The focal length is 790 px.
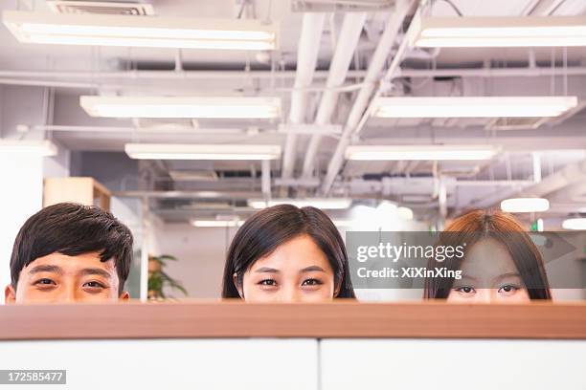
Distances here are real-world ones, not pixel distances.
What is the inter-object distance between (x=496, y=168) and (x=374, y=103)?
6.21 metres

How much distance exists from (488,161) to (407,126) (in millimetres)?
868

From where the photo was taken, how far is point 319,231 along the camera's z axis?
163 centimetres

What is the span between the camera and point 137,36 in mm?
3461

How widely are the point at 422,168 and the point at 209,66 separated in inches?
134

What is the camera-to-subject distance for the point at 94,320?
2.88 feet

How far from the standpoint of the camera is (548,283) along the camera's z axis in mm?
1070

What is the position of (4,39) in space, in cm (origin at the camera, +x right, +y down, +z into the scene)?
(-221, -119, 605)

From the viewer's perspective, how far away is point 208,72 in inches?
256

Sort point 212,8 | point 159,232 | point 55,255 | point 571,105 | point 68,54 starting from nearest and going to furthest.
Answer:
point 55,255
point 571,105
point 212,8
point 68,54
point 159,232

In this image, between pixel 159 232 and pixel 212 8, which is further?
pixel 159 232

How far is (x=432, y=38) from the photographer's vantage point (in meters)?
3.42

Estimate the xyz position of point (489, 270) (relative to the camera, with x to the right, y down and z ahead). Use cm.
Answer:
(27, 10, 107)

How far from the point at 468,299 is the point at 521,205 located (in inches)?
20.9

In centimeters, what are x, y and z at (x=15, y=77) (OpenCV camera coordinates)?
(-242, -103, 693)

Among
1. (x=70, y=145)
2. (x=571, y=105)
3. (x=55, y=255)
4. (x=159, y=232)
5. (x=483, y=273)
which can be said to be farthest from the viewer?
(x=159, y=232)

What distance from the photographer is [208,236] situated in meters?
11.1

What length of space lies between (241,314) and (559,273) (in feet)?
1.51

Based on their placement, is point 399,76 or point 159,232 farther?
point 159,232

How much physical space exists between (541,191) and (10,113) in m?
5.71

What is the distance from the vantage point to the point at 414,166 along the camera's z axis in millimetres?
9078

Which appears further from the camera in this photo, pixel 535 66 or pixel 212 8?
pixel 535 66

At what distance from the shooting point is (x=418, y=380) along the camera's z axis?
2.92ft
